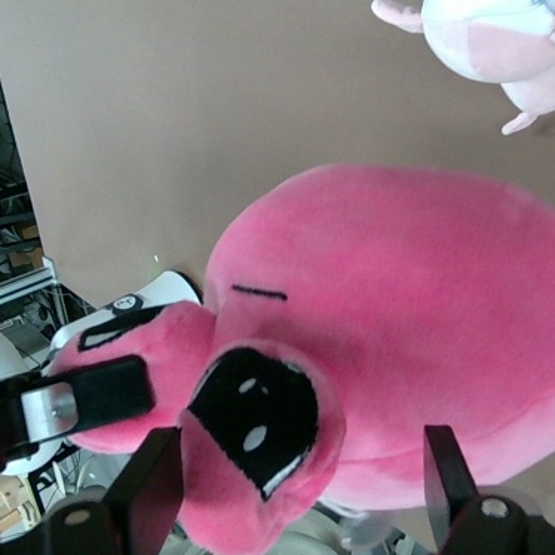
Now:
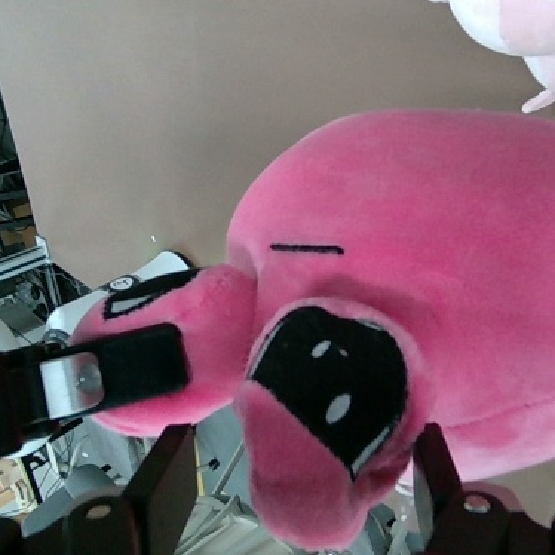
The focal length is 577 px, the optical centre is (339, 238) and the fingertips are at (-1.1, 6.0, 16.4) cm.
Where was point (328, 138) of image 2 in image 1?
[293, 191]
